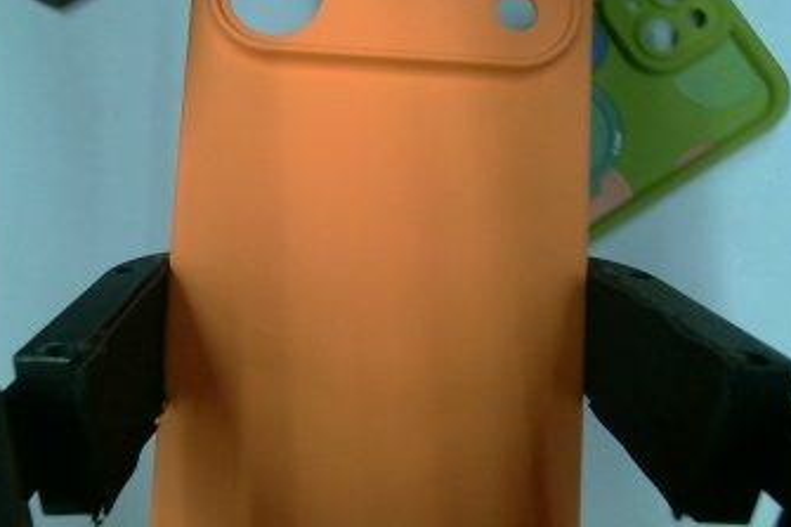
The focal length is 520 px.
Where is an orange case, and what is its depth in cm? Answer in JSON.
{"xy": [381, 235], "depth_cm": 7.9}
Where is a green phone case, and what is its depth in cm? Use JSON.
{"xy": [690, 90], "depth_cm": 17.7}
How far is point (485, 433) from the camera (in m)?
0.08
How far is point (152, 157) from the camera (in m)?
0.19
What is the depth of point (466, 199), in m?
0.08
